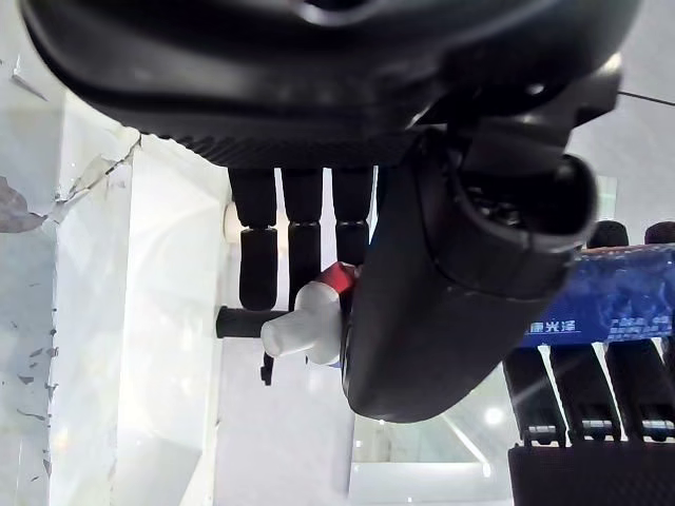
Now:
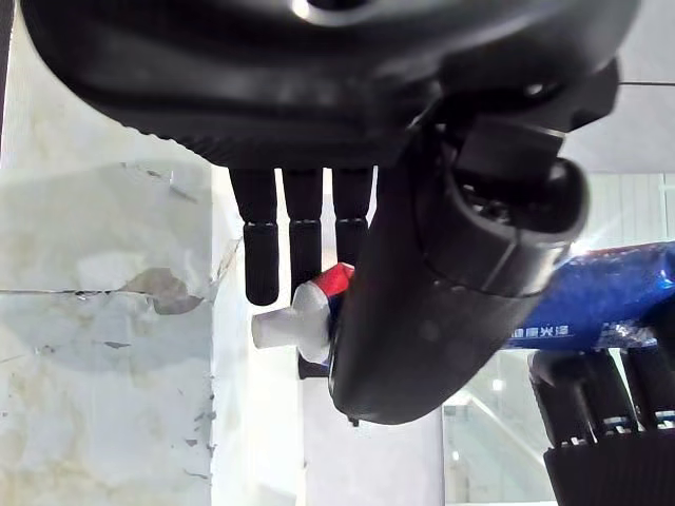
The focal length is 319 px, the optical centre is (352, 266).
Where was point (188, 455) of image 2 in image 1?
[21, 394]
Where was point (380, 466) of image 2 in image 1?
[294, 424]
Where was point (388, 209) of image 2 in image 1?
on the gripper
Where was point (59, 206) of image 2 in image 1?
out of view
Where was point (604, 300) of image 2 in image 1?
moved
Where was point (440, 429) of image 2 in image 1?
hidden
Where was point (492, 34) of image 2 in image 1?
on the gripper
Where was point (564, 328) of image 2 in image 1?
moved
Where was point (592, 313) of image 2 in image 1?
moved
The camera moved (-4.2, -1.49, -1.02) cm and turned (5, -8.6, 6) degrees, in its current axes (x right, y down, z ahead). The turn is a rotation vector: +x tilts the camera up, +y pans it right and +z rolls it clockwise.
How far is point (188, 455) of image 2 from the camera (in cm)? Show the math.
Same point in image 1: (21, 394)
Lens distortion: small
Without the rotation = (21, 394) rotated by (-5, 8.6, -6) degrees = (111, 438)
Shift in x = 111 - 188 = -77 px
Pixels from centre = 111 - 352 = -241 px
Depth = (focal length * move right - pixels from centre * move ahead) / shift = (319 * (-4.2) - (-241) * (-1.02)) / (-77) = (-1339.8 - 245.82) / (-77) = -1585.62 / (-77) = 20.6 cm
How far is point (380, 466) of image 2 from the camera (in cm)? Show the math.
Same point in image 1: (294, 424)
Lens distortion: small
Without the rotation = (294, 424) rotated by (-5, 8.6, -6) degrees = (360, 461)
Shift in x = 360 - 380 = -20 px
Pixels from centre = 360 - 352 = 8 px
Depth = (focal length * move right - pixels from centre * move ahead) / shift = (319 * (-4.2) - 8 * (-1.02)) / (-20) = (-1339.8 - (-8.16)) / (-20) = -1331.64 / (-20) = 66.6 cm
